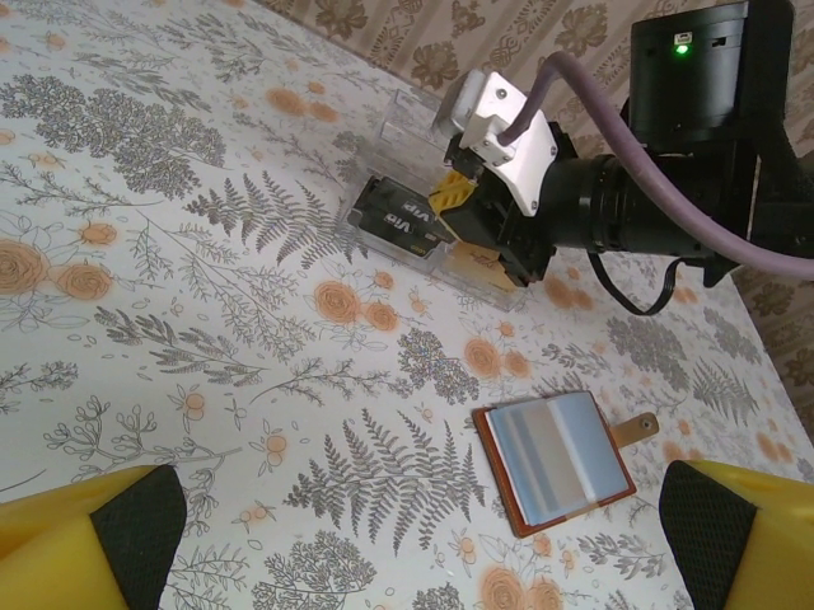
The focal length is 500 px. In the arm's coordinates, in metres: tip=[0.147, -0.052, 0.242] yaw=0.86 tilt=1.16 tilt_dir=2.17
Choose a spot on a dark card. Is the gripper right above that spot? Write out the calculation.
Dark card: pixel (402, 210)
Where the gripper would land: (186, 602)
Offset right in the image ~ 0.100 m
Offset up in the image ~ 0.308 m
Image right, in the arm's axes = (cos(yaw), sin(yaw)) = (cos(0.86), sin(0.86)) = (0.652, 0.758)
Image up, in the arm's axes = (-sin(yaw), cos(yaw)) = (-0.758, 0.652)
Move = offset right * image right + offset up * image up = 0.100 * (0.652, 0.758) + 0.308 * (-0.758, 0.652) = (-0.168, 0.277) m
Goal = tip + move = (0.147, -0.052) + (-0.168, 0.277) = (-0.021, 0.225) m
Length of the move = sqrt((-0.168)**2 + 0.277**2) = 0.324 m
Lined up (within 0.02 m)? 0.324 >= 0.02, so no
